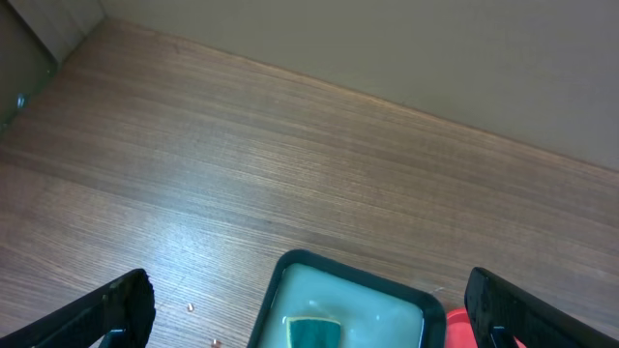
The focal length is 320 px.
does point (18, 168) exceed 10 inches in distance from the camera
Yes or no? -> Yes.
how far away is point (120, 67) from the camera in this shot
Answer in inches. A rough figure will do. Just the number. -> 19
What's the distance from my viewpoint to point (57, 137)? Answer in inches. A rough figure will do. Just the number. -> 16
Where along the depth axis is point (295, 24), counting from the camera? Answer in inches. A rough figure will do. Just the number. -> 17
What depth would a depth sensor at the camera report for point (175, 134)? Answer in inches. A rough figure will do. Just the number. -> 17
